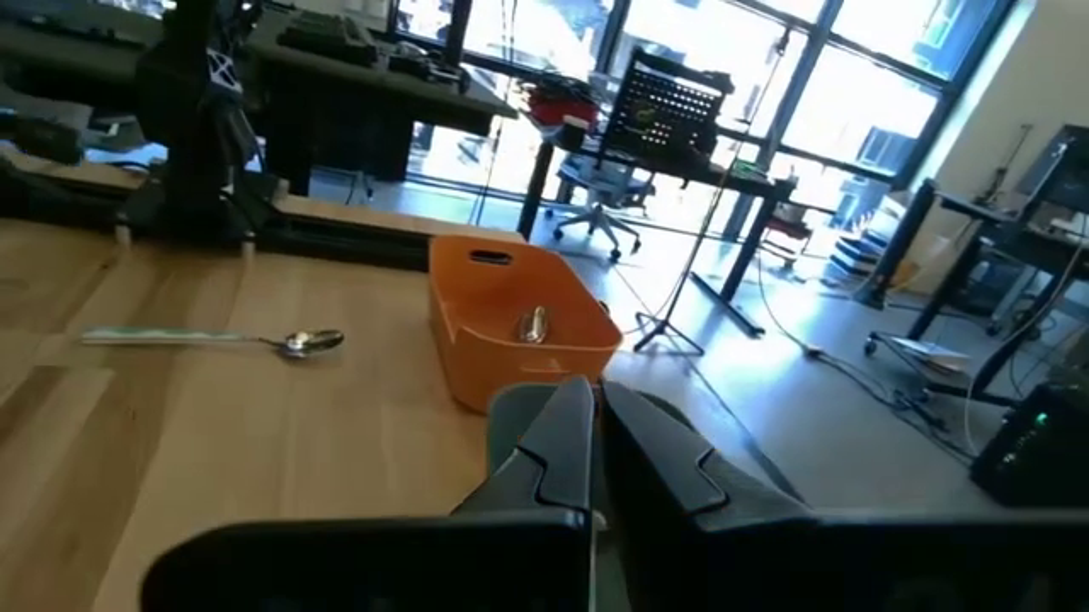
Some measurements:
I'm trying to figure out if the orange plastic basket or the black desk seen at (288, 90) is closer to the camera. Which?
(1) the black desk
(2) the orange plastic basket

(2)

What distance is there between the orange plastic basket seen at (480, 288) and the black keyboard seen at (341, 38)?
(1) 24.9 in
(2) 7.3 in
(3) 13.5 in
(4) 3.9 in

(1)

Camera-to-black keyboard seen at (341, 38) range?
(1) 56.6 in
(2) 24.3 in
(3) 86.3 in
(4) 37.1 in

(4)

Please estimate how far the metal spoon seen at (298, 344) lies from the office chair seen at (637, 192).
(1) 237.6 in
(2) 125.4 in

(2)

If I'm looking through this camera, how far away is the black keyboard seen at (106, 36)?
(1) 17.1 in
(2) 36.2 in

(2)

